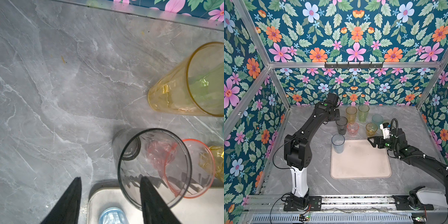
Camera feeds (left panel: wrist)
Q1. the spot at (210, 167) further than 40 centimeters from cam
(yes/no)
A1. no

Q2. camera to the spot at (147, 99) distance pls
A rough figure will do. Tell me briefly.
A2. It's 28 centimeters away.

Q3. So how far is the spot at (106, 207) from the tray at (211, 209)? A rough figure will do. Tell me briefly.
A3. That's roughly 24 centimeters.

